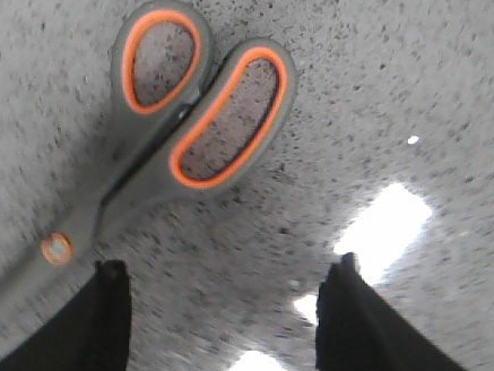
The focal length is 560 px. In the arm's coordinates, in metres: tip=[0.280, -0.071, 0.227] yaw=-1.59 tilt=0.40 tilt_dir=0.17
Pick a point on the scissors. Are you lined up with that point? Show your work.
Scissors: at (138, 172)
Spot straight below the gripper: (242, 233)
Error right in the picture: about -0.043 m
Error up in the picture: about 0.025 m
Picture right, in the arm's axes = (cos(yaw), sin(yaw)) = (cos(-1.59), sin(-1.59)) = (-0.019, -1.000)
Picture up, in the arm's axes = (-sin(yaw), cos(yaw)) = (1.000, -0.019)
Move = error right * picture right + error up * picture up = -0.043 * (-0.019, -1.000) + 0.025 * (1.000, -0.019) = (0.026, 0.043) m
New position = tip + move = (0.280, -0.071) + (0.026, 0.043) = (0.306, -0.028) m
Length of the move = sqrt(0.026^2 + 0.043^2) = 0.050 m
Lined up (within 0.02 m)? 0.050 >= 0.02, so no
